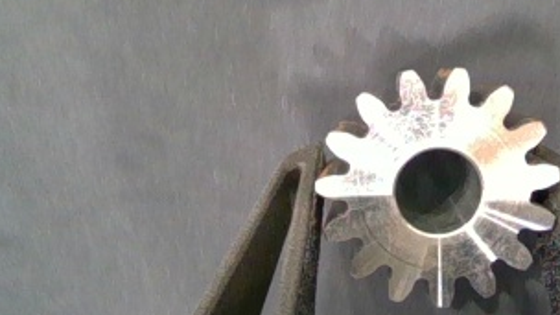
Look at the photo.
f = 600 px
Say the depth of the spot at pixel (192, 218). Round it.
The spot at pixel (192, 218) sits about 15 cm away.

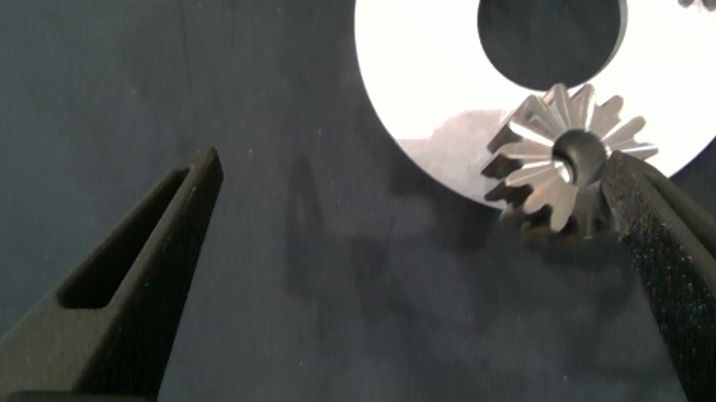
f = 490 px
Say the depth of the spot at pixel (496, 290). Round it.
The spot at pixel (496, 290) sits about 19 cm away.

